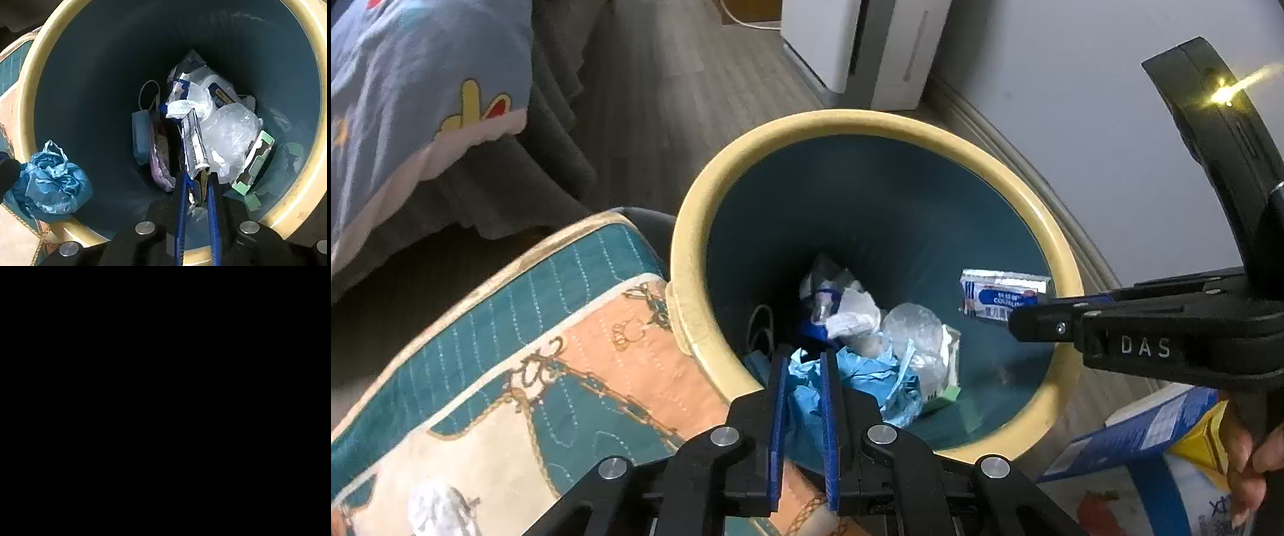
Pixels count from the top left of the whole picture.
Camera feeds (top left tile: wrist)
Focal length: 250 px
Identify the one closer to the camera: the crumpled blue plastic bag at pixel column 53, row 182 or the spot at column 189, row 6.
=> the crumpled blue plastic bag at pixel column 53, row 182
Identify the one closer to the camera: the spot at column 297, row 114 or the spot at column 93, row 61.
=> the spot at column 297, row 114
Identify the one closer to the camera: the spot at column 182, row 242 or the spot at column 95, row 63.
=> the spot at column 182, row 242
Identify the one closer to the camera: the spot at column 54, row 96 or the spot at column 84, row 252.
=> the spot at column 84, row 252
